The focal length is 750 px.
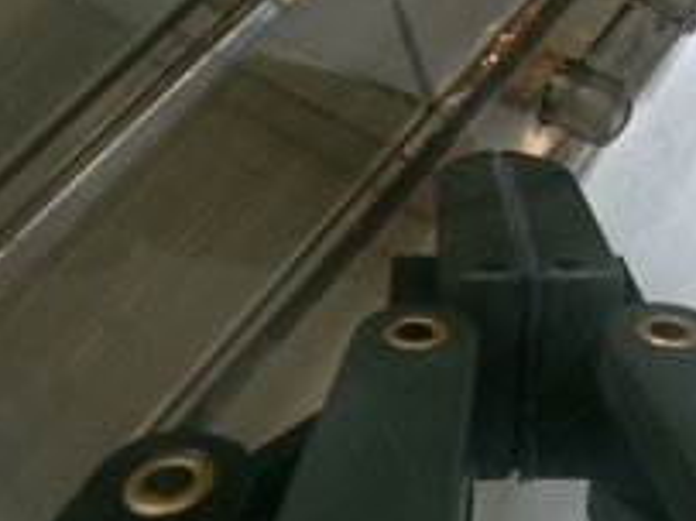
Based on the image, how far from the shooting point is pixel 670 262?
4.35 inches

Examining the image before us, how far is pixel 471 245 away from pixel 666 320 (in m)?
0.022

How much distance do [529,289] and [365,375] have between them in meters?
0.019

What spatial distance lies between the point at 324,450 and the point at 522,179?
0.165 feet

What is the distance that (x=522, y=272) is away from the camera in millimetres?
72

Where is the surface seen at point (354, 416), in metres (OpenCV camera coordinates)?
(0.001, 0.013, 0.061)

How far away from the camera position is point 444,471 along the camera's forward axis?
5.5 cm

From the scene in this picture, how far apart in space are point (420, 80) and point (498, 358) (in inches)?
1.33

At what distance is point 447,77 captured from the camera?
0.089m

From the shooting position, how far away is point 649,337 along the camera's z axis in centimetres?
6.6

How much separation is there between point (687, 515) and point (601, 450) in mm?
22

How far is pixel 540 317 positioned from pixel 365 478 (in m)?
0.027

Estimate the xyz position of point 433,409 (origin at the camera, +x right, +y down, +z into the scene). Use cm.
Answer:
(0.7, 1.2, 6.1)

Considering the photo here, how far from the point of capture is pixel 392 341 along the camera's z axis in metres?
0.071

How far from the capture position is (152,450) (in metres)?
0.064

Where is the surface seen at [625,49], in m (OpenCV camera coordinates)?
(0.043, -0.033, 0.110)

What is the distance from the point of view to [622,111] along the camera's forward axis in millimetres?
108

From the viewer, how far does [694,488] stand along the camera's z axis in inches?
2.01
